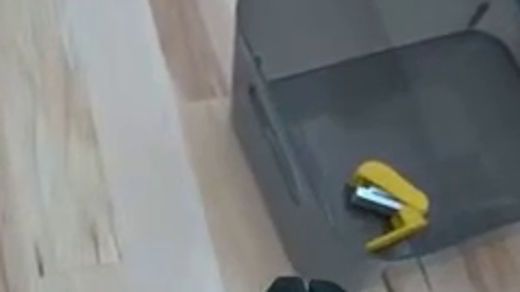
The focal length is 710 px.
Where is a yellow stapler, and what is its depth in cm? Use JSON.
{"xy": [386, 195], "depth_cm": 35.1}
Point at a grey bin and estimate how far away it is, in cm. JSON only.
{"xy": [421, 64], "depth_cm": 40.9}
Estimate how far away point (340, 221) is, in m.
0.360
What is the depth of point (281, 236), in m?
0.349
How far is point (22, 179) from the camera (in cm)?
34.6
